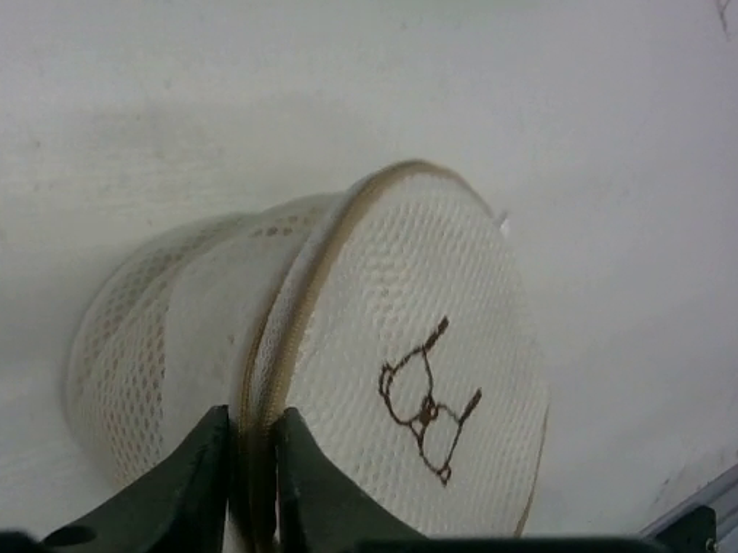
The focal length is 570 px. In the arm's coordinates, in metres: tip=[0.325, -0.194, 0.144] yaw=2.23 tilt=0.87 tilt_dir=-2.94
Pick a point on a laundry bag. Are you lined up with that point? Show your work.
Laundry bag: at (363, 307)
Spot straight below the gripper: (220, 388)
Offset right in the image ≈ 0.035 m
Offset up in the image ≈ 0.026 m
Image right, in the arm's axes = (cos(yaw), sin(yaw)) = (cos(2.23), sin(2.23)) = (-0.612, 0.790)
Image up, in the arm's axes = (-sin(yaw), cos(yaw)) = (-0.790, -0.612)
Move = offset right × image right + offset up × image up = 0.035 × (-0.612, 0.790) + 0.026 × (-0.790, -0.612) = (-0.042, 0.012) m
Target = tip + move = (0.325, -0.194) + (-0.042, 0.012) = (0.283, -0.182) m
Length of the move = √((-0.042)² + 0.012²) = 0.044 m
Lined up (within 0.02 m)? 0.044 ≥ 0.02, so no
